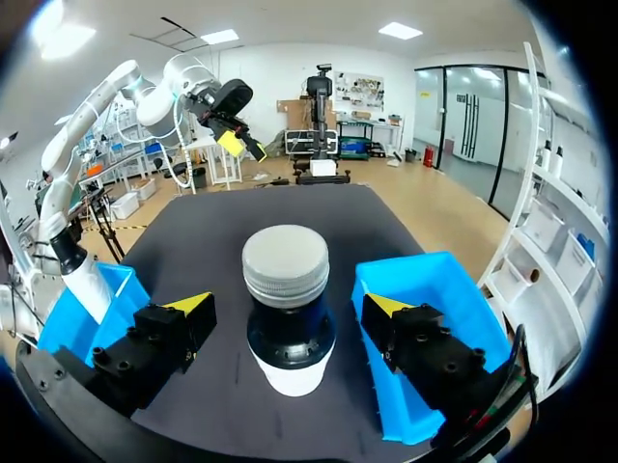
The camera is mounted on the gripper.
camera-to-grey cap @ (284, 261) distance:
0.3 ft.
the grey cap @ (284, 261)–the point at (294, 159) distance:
11.3 ft.
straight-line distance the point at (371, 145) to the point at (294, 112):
5.6 ft.
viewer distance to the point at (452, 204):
7.2 ft.
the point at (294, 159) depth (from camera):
10.9 ft.
